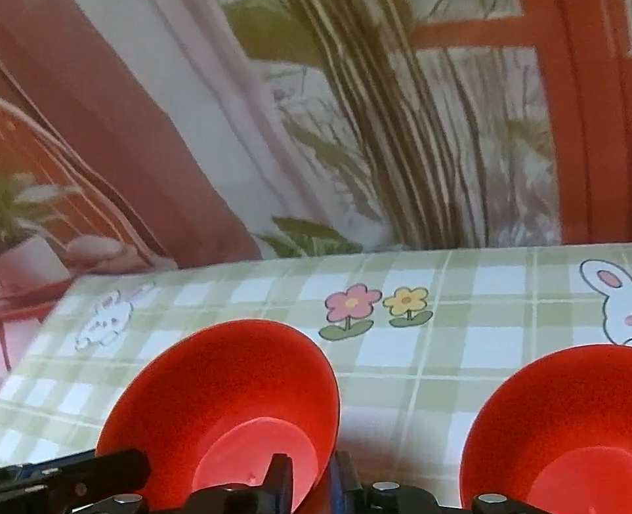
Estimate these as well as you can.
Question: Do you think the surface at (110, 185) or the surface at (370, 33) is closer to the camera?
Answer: The surface at (370, 33) is nearer.

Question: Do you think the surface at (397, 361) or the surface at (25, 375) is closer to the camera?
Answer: The surface at (397, 361) is nearer.

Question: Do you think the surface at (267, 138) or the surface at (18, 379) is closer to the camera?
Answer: The surface at (267, 138) is nearer.

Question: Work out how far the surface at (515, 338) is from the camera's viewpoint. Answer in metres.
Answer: I'd say 0.278 metres.

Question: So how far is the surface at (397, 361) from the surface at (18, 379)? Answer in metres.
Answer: About 0.414 metres apart.

